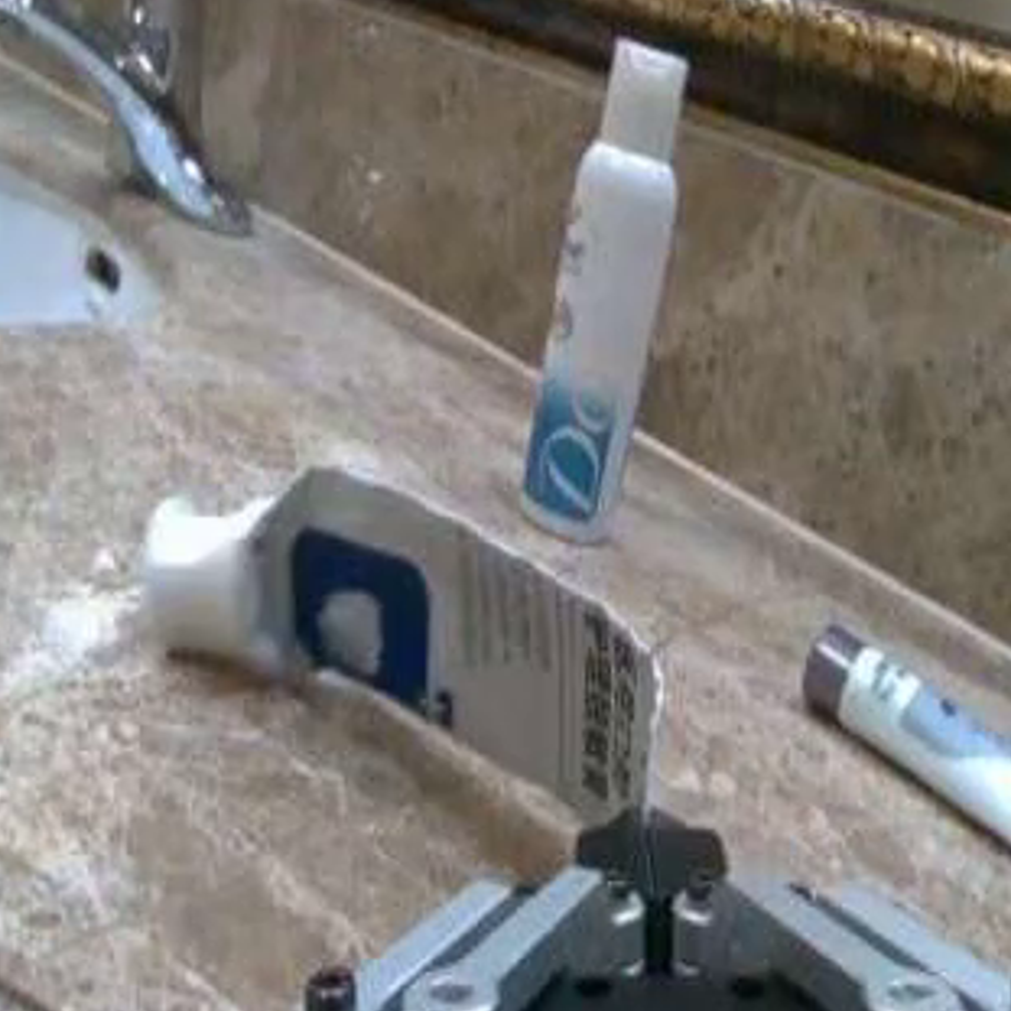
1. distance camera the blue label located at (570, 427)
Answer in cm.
40.1
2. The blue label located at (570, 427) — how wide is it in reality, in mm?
30
